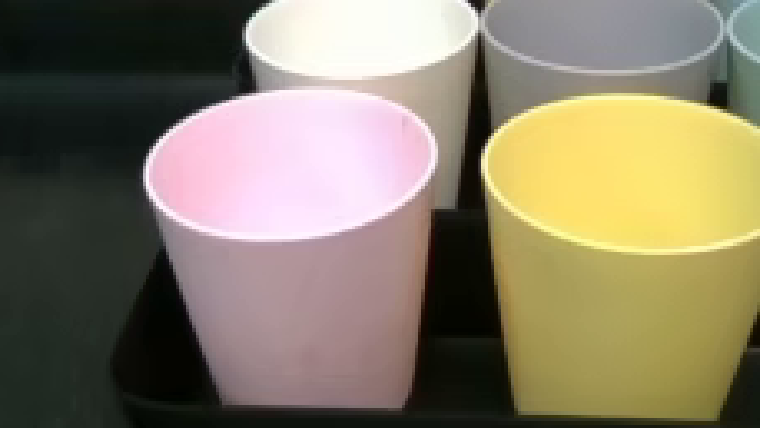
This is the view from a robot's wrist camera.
From the lens, the pink cup at (290,174) is about 30.1 cm away.
The breadth of the pink cup at (290,174) is about 6.4 cm.
The real-world distance between the pink cup at (290,174) and the yellow cup at (642,187) is approximately 9.7 cm.
Judging by eye, the yellow cup at (642,187) is 29.3 cm from the camera.
